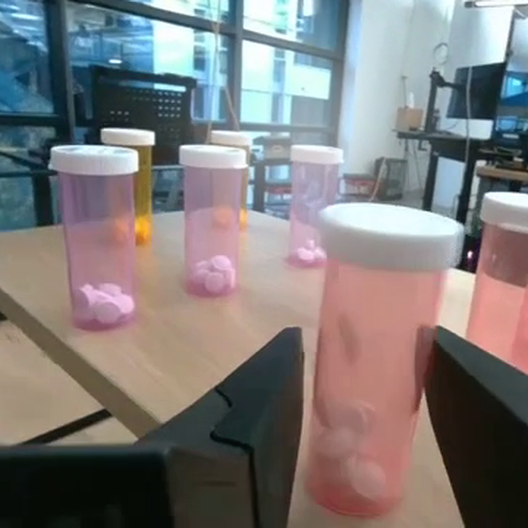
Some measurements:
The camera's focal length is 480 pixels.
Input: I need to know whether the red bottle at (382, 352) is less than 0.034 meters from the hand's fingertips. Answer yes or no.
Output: yes
